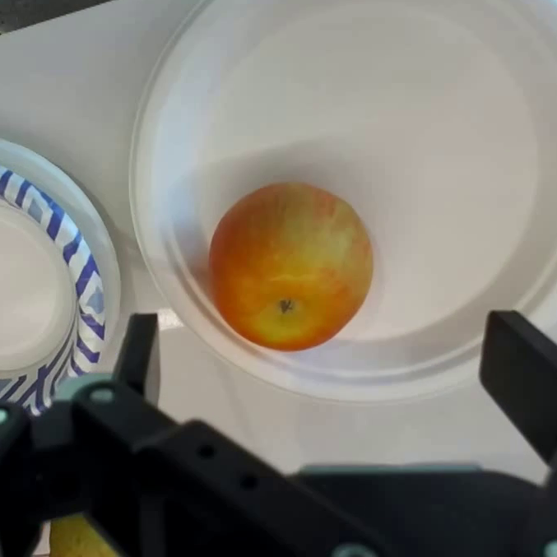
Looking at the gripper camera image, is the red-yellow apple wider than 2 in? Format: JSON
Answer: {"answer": true}
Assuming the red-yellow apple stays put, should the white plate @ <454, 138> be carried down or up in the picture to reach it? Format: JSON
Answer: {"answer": "down"}
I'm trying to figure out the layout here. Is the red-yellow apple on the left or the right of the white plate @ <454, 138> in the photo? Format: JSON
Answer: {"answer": "left"}
